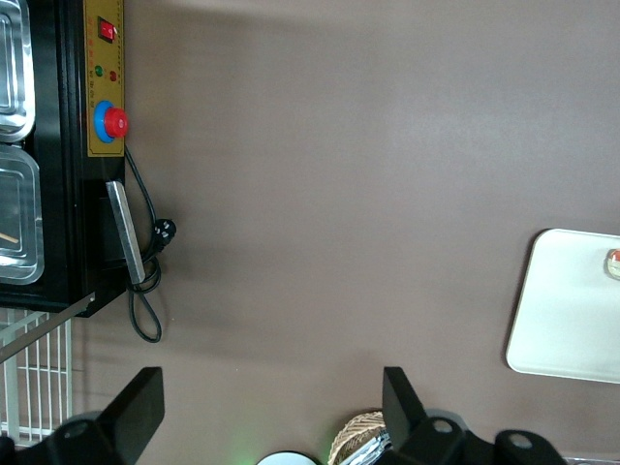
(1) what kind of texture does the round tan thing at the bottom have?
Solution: woven, like wicker
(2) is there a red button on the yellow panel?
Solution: yes, there's a round red button with a blue ring around it.
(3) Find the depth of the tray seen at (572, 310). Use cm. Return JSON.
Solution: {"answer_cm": 62.8}
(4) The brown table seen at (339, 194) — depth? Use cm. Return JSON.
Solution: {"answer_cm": 60.0}
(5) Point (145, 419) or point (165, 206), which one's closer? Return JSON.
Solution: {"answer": "point (145, 419)"}
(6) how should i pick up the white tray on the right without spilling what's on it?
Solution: hold it by the edges and keep it level
